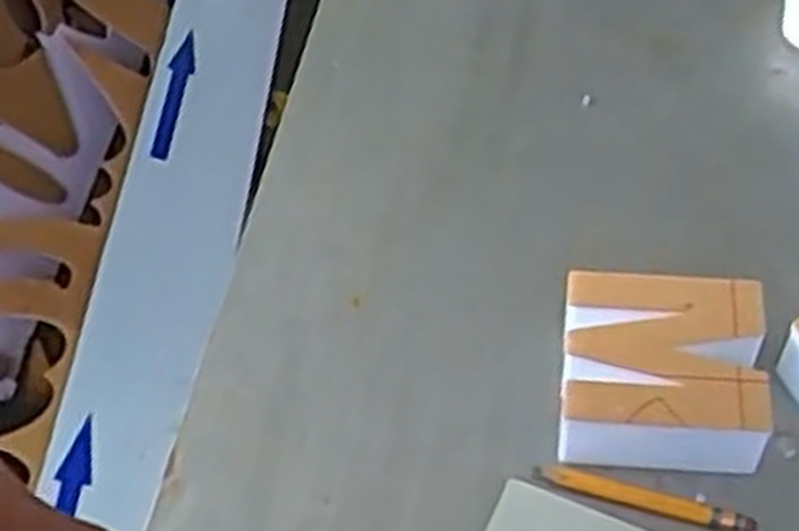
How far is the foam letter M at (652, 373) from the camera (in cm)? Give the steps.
Edge pixels: (560, 379), (768, 379)
Actual size ≈ 8.9 cm
Size in the image = 768 - 560 = 208 px
Focal length ≈ 1190 px
Distance = focal length × actual size / size in the image = 1190 × 8.9 / 208 = 50.9 cm
